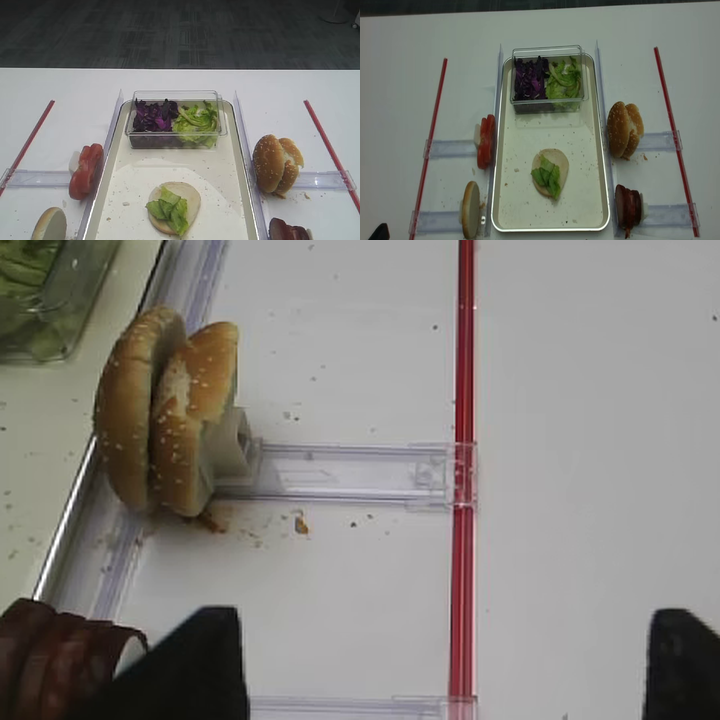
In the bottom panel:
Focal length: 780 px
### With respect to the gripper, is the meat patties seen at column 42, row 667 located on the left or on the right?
left

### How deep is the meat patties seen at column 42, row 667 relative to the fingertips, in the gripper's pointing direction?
~0.134 metres

